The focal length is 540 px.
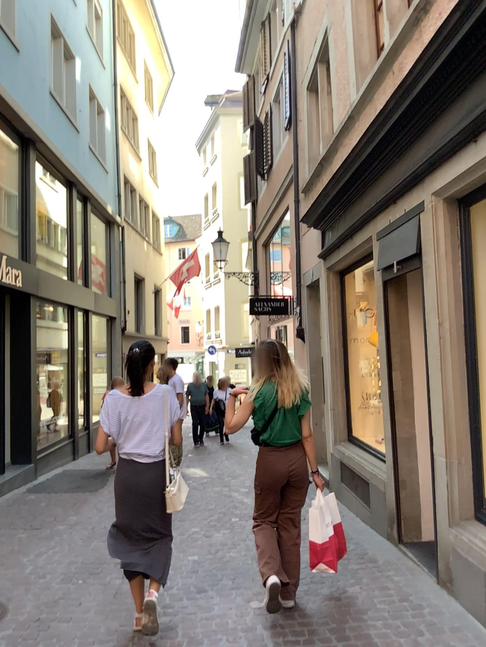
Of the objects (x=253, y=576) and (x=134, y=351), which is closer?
(x=134, y=351)

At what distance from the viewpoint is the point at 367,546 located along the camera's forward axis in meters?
4.39

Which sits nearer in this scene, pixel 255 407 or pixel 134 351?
pixel 134 351

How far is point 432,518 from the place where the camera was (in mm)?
3863

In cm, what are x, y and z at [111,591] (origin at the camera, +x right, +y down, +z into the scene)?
(-89, 182, 363)

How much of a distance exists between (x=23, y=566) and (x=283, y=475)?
2.36 metres

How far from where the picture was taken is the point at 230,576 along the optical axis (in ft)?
12.5

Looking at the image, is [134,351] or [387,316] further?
[387,316]

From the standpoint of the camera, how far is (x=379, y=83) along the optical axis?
3.97 metres

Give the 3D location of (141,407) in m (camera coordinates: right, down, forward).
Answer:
(-0.59, 0.49, 3.09)

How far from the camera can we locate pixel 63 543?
15.4ft

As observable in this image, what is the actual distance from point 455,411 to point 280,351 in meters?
1.14

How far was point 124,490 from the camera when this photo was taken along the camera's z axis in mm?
3094

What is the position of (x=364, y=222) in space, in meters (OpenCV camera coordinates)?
(1.08, -0.89, 4.85)

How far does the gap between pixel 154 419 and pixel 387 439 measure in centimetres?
225

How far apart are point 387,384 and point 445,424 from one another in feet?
3.71

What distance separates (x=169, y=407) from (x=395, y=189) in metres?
2.23

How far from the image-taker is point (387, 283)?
448 centimetres

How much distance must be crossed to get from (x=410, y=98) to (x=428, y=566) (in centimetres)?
318

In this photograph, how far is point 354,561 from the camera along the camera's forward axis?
13.3 ft

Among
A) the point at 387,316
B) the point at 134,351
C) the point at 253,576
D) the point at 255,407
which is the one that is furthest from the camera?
the point at 387,316

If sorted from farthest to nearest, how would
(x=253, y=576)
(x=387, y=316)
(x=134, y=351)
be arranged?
(x=387, y=316) → (x=253, y=576) → (x=134, y=351)

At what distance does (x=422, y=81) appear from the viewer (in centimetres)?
317
